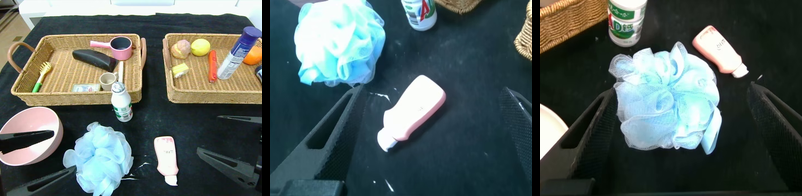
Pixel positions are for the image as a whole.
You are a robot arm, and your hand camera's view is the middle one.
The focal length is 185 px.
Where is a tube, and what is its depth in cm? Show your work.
Pixel: (415, 110)
Edge pixels: (379, 145), (436, 83)
Span in the image = √((436 − 379)² + (145 − 83)²) = 84 px
Real span ≈ 11.8 cm
Depth = focal length × real span ÷ span in the image = 185 × 11.8 ÷ 84 = 26.0 cm
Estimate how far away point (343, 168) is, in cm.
9.0
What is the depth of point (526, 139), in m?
0.093
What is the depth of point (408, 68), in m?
0.310
